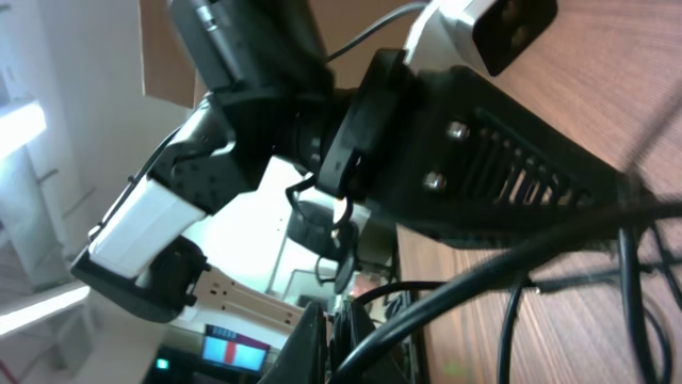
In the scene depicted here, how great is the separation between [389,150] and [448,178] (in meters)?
0.026

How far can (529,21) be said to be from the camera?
6.19 inches

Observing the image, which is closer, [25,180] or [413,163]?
[413,163]

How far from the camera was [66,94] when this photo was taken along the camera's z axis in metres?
2.329

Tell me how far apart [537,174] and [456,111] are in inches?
1.43

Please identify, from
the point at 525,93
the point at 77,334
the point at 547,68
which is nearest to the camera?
the point at 547,68

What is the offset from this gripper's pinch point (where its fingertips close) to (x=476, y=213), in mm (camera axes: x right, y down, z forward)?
(50, -27, 28)

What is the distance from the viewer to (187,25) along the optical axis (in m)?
0.177

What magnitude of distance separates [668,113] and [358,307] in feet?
1.062

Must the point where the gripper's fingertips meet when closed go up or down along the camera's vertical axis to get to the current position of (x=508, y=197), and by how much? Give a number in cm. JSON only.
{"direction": "up", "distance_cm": 3.2}

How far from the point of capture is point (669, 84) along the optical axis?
0.897ft

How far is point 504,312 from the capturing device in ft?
1.252

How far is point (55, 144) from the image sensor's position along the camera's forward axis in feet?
8.069

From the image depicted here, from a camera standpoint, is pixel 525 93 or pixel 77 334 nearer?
pixel 525 93

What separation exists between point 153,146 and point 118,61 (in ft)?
2.070

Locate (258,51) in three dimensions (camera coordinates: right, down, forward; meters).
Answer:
(-0.040, -0.070, 0.174)

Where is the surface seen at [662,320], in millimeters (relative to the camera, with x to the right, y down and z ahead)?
(219, 87, 231)

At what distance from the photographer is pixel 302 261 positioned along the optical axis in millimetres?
3296

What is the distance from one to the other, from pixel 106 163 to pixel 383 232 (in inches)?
88.37

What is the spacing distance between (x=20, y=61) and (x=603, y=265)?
9.143 feet

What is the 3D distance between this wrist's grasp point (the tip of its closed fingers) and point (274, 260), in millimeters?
3321

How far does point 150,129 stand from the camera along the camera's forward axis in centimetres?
250.1

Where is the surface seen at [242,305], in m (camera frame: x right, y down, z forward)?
(-0.119, 0.142, 0.429)

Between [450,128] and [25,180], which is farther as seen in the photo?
[25,180]

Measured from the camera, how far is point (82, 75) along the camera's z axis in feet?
7.410

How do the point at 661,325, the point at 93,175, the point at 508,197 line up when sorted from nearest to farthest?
the point at 508,197
the point at 661,325
the point at 93,175

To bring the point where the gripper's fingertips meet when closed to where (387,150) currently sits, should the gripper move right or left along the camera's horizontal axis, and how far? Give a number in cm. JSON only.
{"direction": "right", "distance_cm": 2.0}
